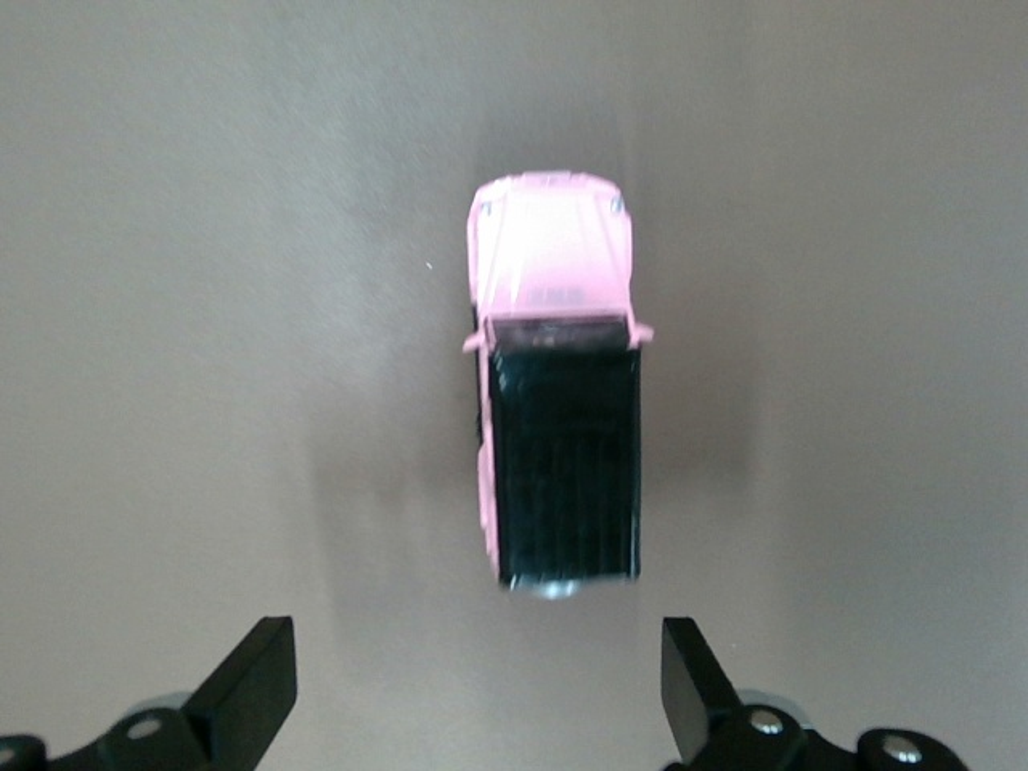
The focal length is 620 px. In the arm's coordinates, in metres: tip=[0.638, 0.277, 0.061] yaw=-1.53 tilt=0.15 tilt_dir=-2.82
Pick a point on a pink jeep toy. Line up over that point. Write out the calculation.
Pink jeep toy: pixel (558, 336)
Where the gripper would land: (483, 522)
Gap right in the picture ≈ 0.022 m
Gap up in the picture ≈ 0.076 m
Picture right, in the arm's axes = (cos(yaw), sin(yaw)) = (cos(-1.53), sin(-1.53)) = (0.041, -0.999)
Picture up, in the arm's axes = (-sin(yaw), cos(yaw)) = (0.999, 0.041)
Move = gap right × picture right + gap up × picture up = 0.022 × (0.041, -0.999) + 0.076 × (0.999, 0.041) = (0.077, -0.019) m
New position = tip + move = (0.638, 0.277) + (0.077, -0.019) = (0.715, 0.258) m
Length of the move = √(0.077² + (-0.019)²) = 0.079 m
Lined up before moving (within 0.02 m)? 0.079 ≥ 0.02, so no
